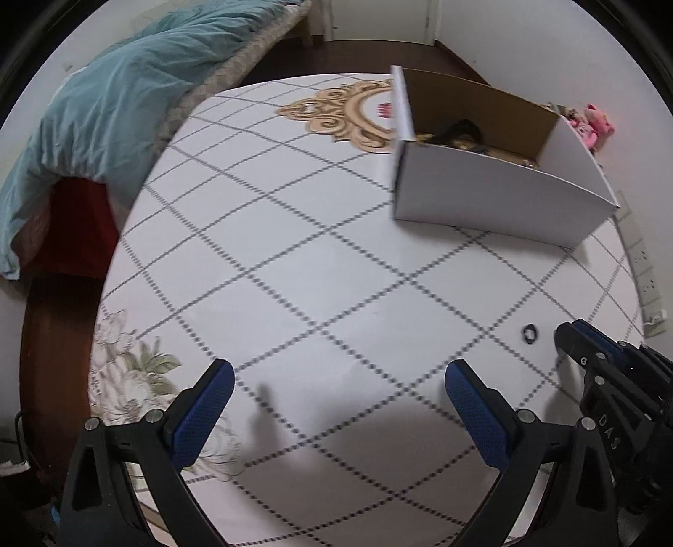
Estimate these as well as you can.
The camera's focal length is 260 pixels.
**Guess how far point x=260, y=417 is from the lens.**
approximately 13.4 cm

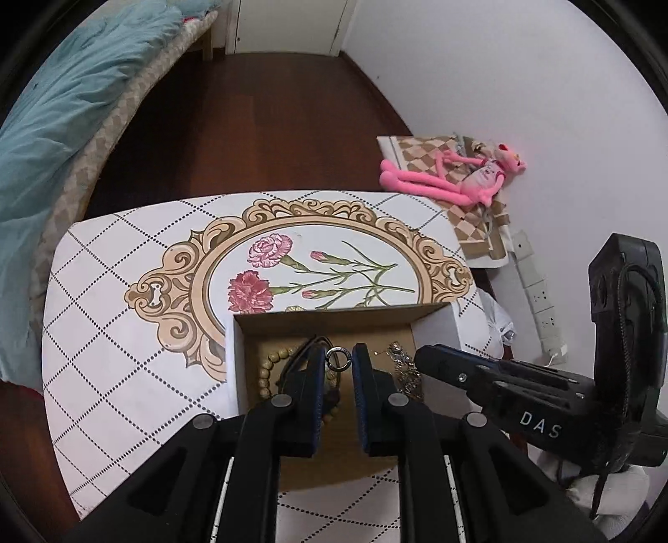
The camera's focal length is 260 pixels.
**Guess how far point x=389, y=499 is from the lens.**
approximately 18.7 cm

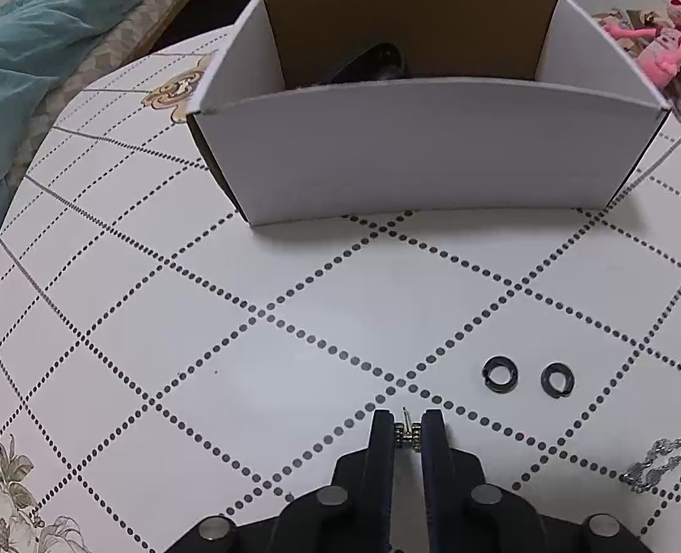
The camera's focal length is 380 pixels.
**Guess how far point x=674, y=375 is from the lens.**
approximately 11.5 cm

